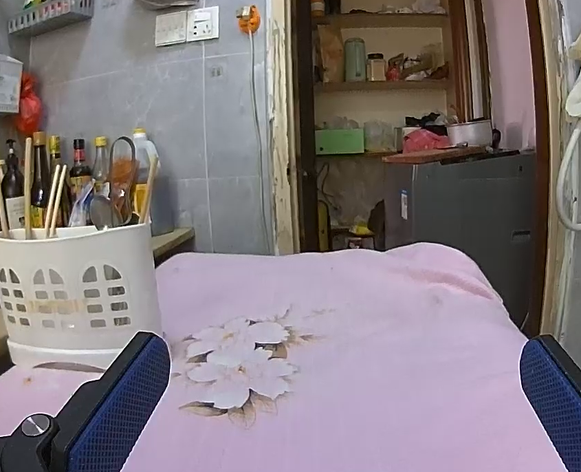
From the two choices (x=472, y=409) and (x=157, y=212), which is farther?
(x=157, y=212)

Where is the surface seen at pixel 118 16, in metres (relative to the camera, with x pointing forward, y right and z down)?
(0.957, -0.478, -0.573)

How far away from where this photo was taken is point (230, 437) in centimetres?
25.9

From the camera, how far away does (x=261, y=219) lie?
1.019 m

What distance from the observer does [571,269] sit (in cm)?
91.9

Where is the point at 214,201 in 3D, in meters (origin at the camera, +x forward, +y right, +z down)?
(1.022, -0.185, -0.083)

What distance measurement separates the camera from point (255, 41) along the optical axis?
934 millimetres

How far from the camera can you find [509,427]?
22.8cm

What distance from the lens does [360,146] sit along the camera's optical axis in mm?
2072

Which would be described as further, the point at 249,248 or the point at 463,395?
the point at 249,248

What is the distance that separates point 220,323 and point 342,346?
0.142 m

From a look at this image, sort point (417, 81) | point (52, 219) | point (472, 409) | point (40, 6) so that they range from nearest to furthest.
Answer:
point (472, 409)
point (52, 219)
point (40, 6)
point (417, 81)

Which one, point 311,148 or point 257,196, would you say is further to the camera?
point 311,148

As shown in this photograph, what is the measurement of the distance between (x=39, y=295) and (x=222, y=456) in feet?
0.727

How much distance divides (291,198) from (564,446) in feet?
3.150

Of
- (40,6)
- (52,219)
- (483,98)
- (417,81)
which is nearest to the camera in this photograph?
(52,219)

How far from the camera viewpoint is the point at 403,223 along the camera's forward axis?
4.731 ft

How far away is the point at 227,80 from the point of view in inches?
37.77

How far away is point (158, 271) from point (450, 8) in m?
2.077

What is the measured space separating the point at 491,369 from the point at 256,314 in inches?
10.36

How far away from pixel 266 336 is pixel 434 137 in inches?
68.76

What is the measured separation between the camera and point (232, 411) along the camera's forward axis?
287 millimetres

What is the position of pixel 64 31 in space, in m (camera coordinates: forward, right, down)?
(0.987, -0.666, -0.564)
